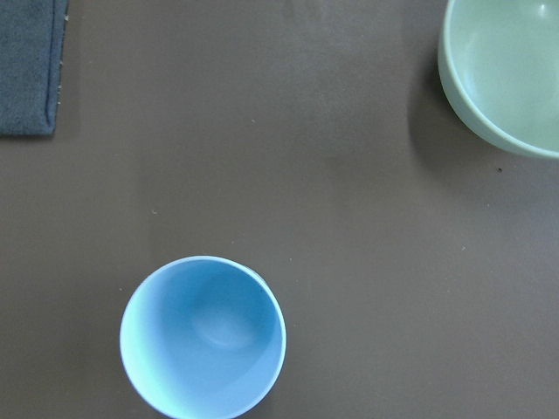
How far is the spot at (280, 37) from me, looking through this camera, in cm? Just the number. 28.2
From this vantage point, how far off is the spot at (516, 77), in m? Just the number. 0.270
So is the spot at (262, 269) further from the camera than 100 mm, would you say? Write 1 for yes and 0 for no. 1
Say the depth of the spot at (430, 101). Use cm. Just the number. 27.5
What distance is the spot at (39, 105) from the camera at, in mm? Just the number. 270
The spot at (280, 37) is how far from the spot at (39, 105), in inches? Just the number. 6.7
